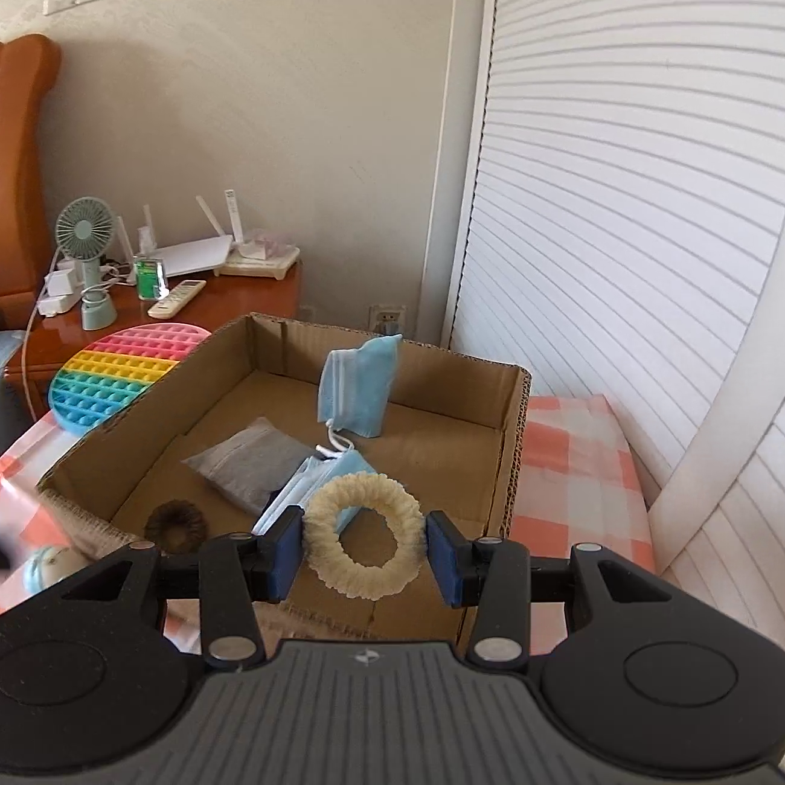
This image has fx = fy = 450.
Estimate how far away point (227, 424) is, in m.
0.363
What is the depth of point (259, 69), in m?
0.664
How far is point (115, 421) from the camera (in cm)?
27.1
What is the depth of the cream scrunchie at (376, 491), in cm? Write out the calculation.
Physical size ≈ 3.9 cm
Edge pixels: (359, 472), (369, 599)
Size in pixels = sqrt((369 - 359)^2 + (599 - 472)^2) = 127 px
Depth = focal length * physical size / size in pixels = 450 * 3.9 / 127 = 13.8 cm
